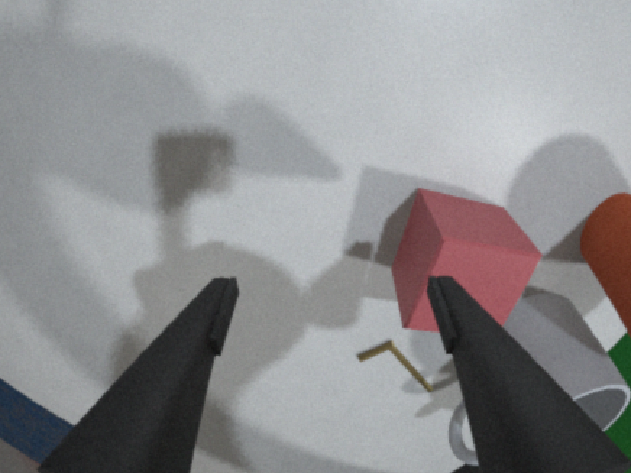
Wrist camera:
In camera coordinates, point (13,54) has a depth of 14.6 cm.
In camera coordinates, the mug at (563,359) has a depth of 16.0 cm.
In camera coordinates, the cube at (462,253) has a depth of 13.6 cm.
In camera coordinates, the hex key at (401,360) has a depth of 23.3 cm.
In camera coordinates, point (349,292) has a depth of 21.1 cm.
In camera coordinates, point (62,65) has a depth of 15.1 cm.
